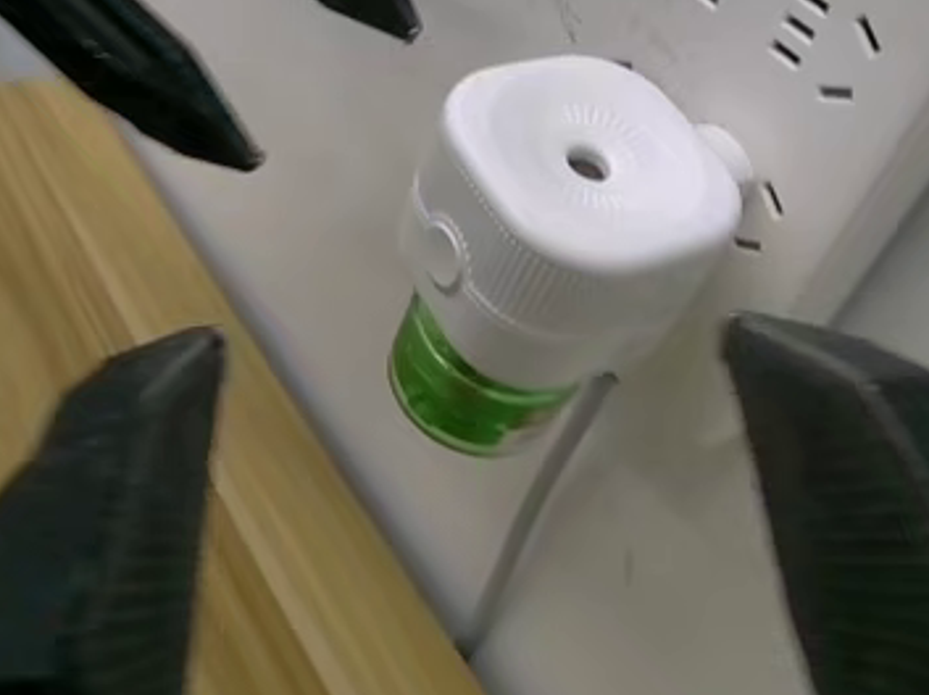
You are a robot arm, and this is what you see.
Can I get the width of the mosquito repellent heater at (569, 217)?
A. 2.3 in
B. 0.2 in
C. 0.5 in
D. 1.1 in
A.
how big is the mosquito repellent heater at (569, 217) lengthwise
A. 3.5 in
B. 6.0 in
A.
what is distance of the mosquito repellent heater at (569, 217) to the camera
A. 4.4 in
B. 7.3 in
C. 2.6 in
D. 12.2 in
B.
